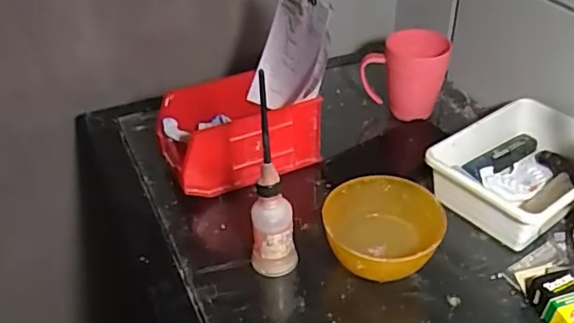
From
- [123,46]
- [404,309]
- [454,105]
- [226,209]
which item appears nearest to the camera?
[404,309]

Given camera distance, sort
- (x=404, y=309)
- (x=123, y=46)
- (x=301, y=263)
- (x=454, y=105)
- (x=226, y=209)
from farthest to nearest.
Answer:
(x=123, y=46) > (x=454, y=105) > (x=226, y=209) > (x=301, y=263) > (x=404, y=309)

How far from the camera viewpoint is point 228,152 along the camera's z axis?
0.606 m

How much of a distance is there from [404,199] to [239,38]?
1.668 ft

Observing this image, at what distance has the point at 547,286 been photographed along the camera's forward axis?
1.565 ft

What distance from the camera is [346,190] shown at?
54.5 centimetres

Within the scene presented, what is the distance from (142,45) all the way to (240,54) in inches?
7.69

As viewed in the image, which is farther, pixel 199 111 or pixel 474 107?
pixel 474 107

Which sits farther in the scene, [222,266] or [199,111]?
[199,111]

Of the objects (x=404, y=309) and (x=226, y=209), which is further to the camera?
(x=226, y=209)

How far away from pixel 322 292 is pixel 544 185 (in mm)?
278

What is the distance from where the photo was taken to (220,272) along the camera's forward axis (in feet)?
1.782

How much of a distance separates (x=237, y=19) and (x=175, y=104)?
330 mm

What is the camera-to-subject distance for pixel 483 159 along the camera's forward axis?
0.624 metres

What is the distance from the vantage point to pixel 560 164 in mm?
628

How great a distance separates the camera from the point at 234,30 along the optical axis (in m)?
0.943

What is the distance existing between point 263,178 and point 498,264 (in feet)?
0.800

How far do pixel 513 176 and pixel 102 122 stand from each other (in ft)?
1.668

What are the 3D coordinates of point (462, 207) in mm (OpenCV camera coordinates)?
(180, 47, 567)

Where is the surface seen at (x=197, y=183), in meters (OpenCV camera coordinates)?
(-0.094, 0.024, 0.611)

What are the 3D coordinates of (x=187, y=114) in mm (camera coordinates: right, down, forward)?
(-109, -51, 646)

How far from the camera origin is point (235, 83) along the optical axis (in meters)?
0.650

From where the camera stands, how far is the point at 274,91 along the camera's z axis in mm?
672
